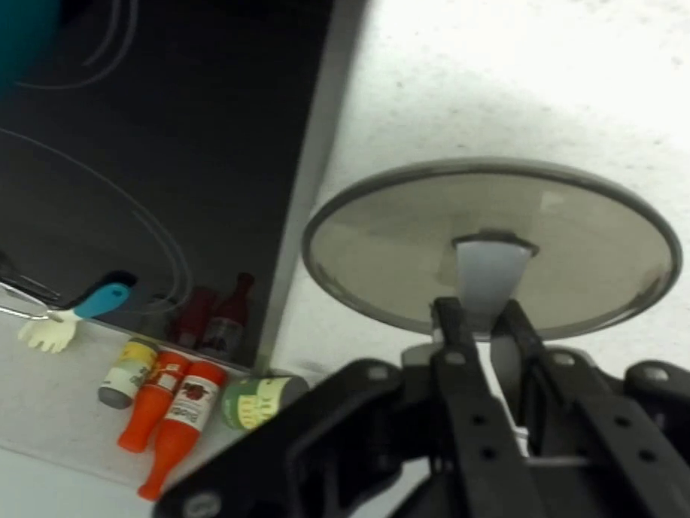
How far into the scene is the teal-handled utensil located at <104, 300>, counting from the camera? In cm, please. Round it.
Around 40 centimetres.
How far into the scene is the black cooktop located at <212, 142>, counting from the camera? In cm, please. Round it.
Around 26 centimetres.
How far into the scene is point <258, 199>, counting from the camera? In cm, please. Round it.
Around 28 centimetres.
How far into the scene is point <202, 114>, counting from the camera? In cm, please. Round it.
Around 24 centimetres.
How far into the scene is point <664, 446>, counting from the camera? In cm, please. Round it.
Around 9 centimetres.
How far into the scene is point <493, 199>, counting from the camera? In cm, please. Round it.
Around 15 centimetres.
